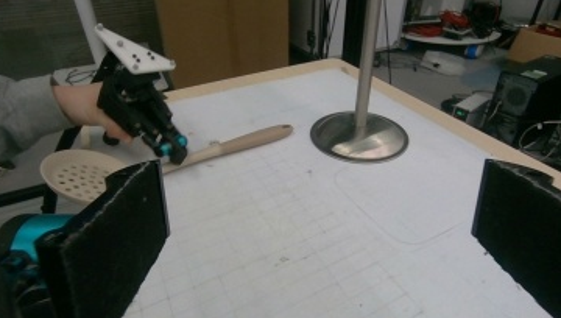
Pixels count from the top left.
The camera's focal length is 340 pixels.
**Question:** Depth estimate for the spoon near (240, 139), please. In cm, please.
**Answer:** I'd estimate 48.6 centimetres.

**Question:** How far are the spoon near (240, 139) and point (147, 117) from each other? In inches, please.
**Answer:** approx 5.0 inches

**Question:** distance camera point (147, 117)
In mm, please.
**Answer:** It's 442 millimetres away.

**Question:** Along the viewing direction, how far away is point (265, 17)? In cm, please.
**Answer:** Maybe 201.3 centimetres.

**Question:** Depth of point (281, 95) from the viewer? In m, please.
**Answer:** The depth is 0.642 metres.

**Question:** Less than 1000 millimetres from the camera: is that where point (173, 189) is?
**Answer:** yes

